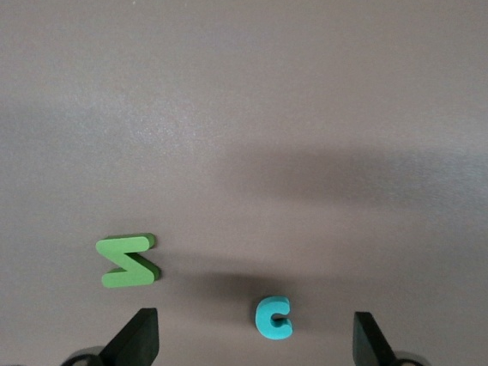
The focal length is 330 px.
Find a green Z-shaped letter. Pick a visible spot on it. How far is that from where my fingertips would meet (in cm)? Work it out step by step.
Where the fingertips would meet: at (256, 327), depth ≈ 16.4 cm
Green Z-shaped letter: at (135, 271), depth ≈ 19.6 cm
Forward = object depth - fingertip depth = 19.6 - 16.4 = 3.2 cm
Right of the fingertips ≈ -7.3 cm
Down from the fingertips ≈ -2.1 cm
Straight-line distance = √(forward² + right² + down²) = √(3.2² + (-7.3)² + (-2.1)²) = 8.2 cm
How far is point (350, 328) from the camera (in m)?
0.211
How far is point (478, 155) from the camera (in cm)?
19.6
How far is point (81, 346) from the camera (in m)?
0.209
